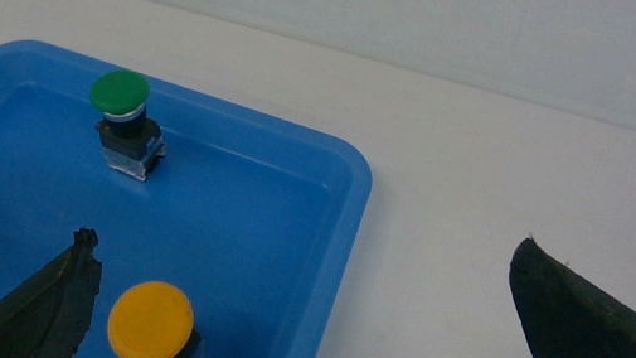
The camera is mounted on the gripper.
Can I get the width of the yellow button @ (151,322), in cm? about 3.7 cm
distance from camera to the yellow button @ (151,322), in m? about 0.225 m
